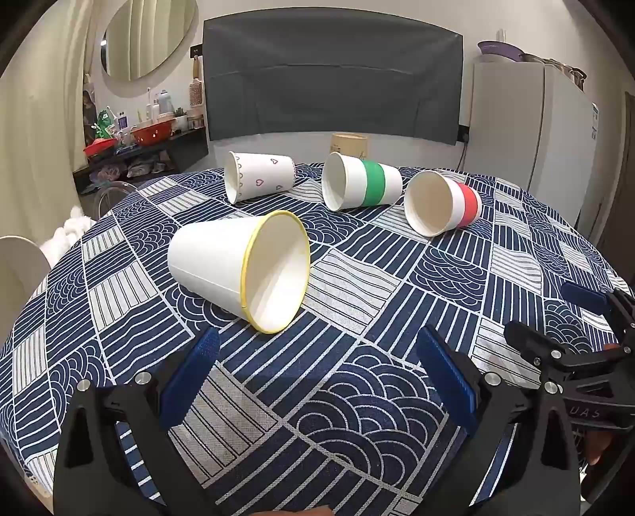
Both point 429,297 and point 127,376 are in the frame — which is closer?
point 127,376

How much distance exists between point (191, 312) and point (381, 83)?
1058 mm

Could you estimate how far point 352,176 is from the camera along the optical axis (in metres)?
0.261

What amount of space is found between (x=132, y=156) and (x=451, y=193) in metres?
0.961

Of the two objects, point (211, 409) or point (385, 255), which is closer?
point (211, 409)

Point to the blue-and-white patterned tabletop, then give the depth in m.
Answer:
(357, 278), 0.202 m

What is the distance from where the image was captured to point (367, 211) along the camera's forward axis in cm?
30.6

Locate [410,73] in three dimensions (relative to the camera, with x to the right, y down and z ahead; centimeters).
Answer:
(40.1, -79.2, 76.3)

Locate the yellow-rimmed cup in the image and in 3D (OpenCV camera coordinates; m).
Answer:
(238, 270), at (-0.038, 0.006, 0.117)

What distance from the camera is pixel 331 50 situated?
0.712 meters

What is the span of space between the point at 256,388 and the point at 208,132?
3.594 feet

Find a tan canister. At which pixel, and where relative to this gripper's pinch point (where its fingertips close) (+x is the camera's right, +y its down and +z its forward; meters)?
(349,144), offset (0.045, -0.191, 0.175)

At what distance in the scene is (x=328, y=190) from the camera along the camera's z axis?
0.316 metres

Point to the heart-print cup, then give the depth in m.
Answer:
[260, 177], 0.302 m

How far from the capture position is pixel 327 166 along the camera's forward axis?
305 mm

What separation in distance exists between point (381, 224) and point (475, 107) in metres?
1.096

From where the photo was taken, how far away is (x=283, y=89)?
80.9cm

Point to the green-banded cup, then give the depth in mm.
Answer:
(359, 181), 267 mm

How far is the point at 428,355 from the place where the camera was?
9.5cm

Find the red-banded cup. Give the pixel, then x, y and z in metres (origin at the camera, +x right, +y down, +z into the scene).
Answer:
(443, 203), at (0.137, -0.060, 0.234)

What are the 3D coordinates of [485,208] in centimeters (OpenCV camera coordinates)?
(29.0, -8.6, 34.3)

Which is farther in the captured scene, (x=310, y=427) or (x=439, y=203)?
(x=439, y=203)

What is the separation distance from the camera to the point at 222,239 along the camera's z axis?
5.16 inches
